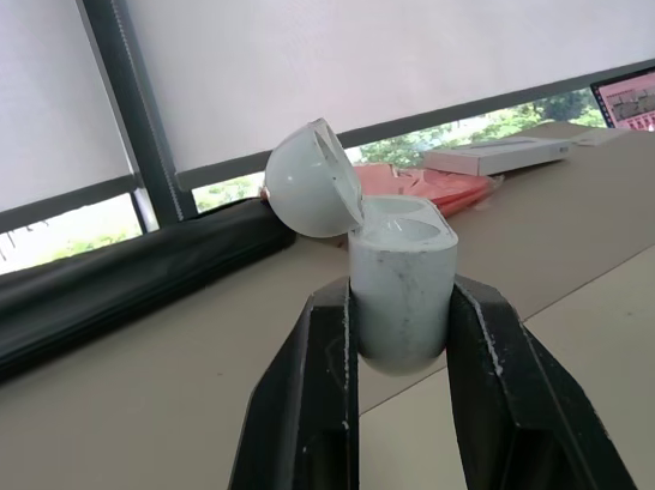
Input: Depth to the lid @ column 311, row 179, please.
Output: 8.0 centimeters, roughly.
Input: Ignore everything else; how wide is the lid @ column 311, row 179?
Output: It measures about 1.7 centimeters.
